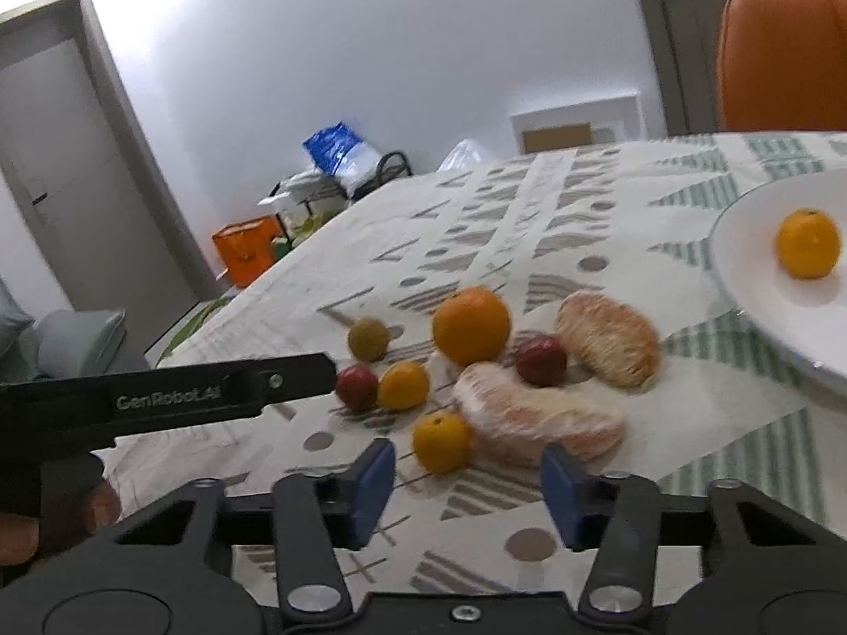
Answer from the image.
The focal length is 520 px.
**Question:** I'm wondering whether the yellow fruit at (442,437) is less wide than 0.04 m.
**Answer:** Yes

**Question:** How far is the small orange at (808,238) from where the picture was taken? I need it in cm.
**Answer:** 21.8

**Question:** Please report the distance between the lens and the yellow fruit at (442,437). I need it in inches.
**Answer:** 8.3

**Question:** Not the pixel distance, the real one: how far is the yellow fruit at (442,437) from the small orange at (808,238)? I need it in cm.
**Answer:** 20.6

